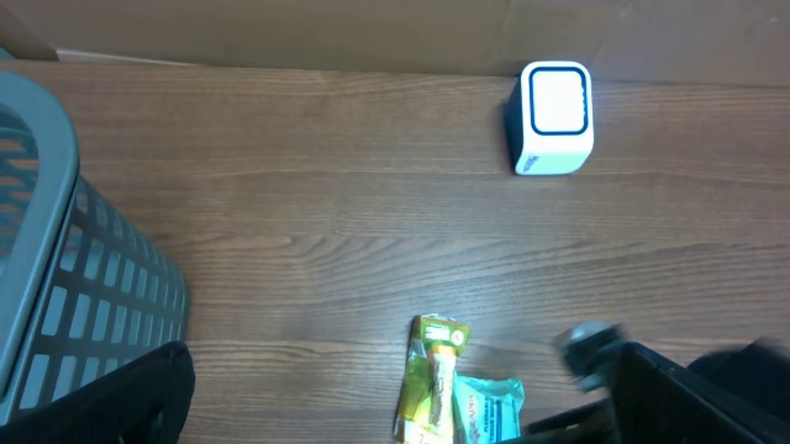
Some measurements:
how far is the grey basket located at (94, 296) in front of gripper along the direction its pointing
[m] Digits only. 0.140
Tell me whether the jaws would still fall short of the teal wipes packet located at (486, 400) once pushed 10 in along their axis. Nope
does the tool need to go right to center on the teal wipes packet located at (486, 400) Yep
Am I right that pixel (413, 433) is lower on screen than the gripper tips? Yep
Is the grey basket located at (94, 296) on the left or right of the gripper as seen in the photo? left
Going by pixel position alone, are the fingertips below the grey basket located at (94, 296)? Yep
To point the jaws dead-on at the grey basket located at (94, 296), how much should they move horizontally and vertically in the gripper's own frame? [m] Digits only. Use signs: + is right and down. [-0.198, 0.085]
